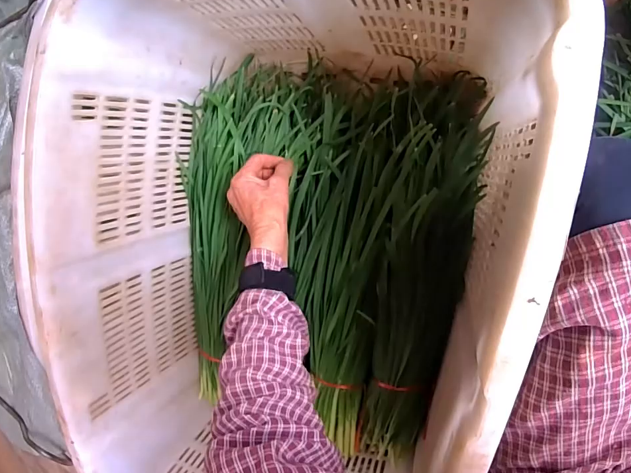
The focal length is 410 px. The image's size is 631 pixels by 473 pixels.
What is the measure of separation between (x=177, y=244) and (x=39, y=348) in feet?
0.901

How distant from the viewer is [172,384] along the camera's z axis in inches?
24.03

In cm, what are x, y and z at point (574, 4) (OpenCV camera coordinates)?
(14.1, -14.0, 17.1)

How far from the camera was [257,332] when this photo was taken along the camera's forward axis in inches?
14.83

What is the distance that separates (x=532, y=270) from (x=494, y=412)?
99mm

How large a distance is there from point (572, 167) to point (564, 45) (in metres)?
0.072

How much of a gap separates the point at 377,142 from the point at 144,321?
1.325 ft

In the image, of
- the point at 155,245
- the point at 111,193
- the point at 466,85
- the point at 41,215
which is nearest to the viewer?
the point at 41,215

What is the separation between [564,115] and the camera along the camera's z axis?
0.187 m

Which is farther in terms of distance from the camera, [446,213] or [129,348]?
[129,348]

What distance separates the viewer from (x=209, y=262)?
585 millimetres

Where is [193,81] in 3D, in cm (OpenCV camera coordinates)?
(-17.7, -21.9, 53.0)

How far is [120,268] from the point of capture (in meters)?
0.486

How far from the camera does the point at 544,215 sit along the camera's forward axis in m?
0.199

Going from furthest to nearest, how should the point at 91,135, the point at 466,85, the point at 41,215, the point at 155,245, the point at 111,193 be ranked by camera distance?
the point at 155,245
the point at 466,85
the point at 111,193
the point at 91,135
the point at 41,215

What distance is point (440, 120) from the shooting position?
1.615 ft

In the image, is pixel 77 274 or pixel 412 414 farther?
pixel 412 414

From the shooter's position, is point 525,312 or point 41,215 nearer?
point 525,312

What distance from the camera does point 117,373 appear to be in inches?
19.49

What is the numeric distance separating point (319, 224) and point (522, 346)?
35.9 centimetres

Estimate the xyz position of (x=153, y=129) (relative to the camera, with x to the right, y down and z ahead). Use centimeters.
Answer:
(-21.7, -14.3, 49.7)

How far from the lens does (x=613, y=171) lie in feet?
0.590

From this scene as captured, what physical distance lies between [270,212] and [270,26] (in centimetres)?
24.4
